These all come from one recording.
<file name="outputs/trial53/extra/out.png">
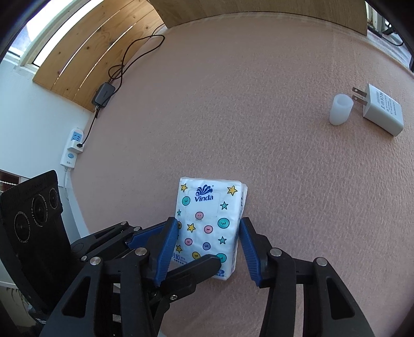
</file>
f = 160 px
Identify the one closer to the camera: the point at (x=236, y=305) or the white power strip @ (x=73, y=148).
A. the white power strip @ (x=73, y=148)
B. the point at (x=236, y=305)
B.
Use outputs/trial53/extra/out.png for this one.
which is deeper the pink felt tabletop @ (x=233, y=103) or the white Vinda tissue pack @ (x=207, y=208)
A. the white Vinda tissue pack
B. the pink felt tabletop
B.
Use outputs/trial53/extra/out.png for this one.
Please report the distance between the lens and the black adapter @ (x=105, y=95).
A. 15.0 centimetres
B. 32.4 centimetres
B.
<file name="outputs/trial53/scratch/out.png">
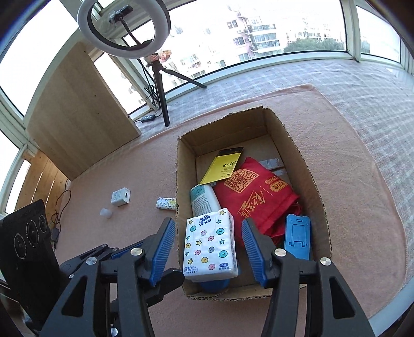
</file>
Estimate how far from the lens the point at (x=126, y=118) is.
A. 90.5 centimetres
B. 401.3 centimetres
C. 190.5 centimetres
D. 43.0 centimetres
D.
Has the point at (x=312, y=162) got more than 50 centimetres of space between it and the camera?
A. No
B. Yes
A.
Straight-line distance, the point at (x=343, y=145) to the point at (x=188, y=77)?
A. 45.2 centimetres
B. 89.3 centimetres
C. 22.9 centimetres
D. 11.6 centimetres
A.
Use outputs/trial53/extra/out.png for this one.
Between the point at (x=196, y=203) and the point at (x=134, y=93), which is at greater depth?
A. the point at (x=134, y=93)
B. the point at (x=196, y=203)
A.
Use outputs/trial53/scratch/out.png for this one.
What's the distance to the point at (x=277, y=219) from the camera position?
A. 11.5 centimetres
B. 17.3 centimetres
B.
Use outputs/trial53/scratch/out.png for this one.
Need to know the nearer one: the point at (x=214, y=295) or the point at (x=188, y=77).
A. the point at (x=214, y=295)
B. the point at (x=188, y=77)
A.
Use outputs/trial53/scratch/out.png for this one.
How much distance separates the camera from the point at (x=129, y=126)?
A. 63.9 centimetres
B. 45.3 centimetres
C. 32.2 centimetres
B.
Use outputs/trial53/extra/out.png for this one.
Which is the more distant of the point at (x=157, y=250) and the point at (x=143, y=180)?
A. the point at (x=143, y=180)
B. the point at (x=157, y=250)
A.
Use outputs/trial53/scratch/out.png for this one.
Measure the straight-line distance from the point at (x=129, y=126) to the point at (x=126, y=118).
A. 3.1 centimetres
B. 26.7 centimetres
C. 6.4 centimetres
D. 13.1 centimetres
A.
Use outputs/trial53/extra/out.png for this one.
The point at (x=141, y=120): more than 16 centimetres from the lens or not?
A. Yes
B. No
A.
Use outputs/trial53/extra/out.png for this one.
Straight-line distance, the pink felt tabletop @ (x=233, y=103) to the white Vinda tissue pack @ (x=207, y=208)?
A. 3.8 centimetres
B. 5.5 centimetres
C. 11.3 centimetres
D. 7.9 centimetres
C.
